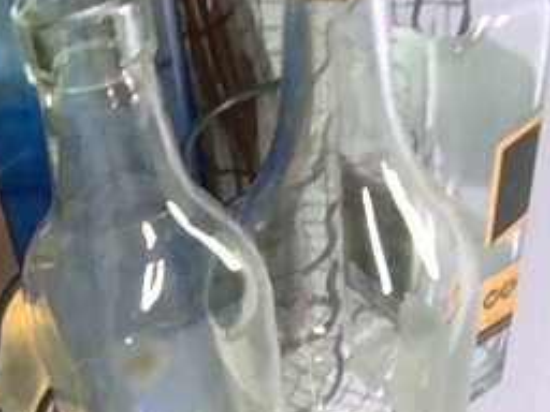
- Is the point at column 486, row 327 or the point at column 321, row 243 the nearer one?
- the point at column 321, row 243
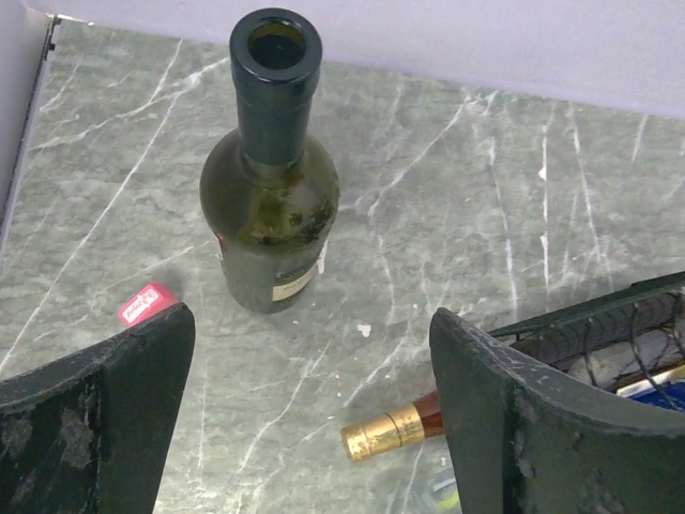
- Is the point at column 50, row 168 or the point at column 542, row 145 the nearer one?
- the point at column 50, row 168
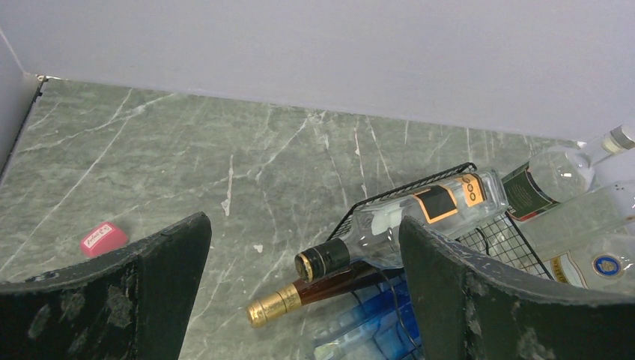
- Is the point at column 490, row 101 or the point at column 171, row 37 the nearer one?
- the point at column 171, row 37
